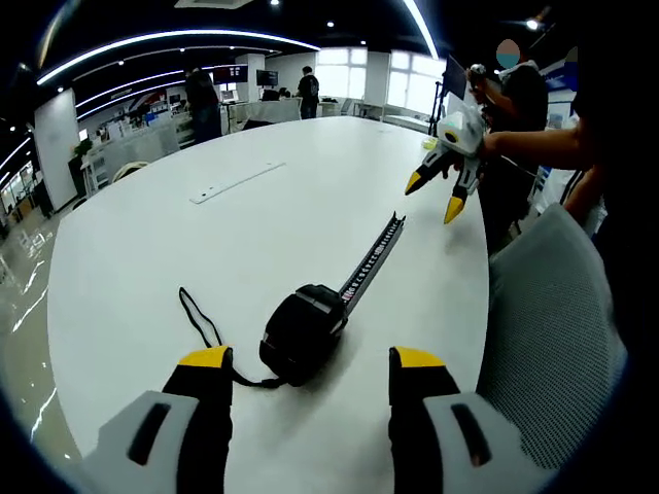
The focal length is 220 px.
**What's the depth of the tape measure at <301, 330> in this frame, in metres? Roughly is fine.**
~0.14 m.

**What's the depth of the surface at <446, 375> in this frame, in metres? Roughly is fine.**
~0.07 m.

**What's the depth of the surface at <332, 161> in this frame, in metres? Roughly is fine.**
~0.64 m.

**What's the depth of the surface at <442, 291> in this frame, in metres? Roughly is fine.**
~0.27 m.

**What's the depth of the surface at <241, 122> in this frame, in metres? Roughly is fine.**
~2.77 m.

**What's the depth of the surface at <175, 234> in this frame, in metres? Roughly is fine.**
~0.33 m.

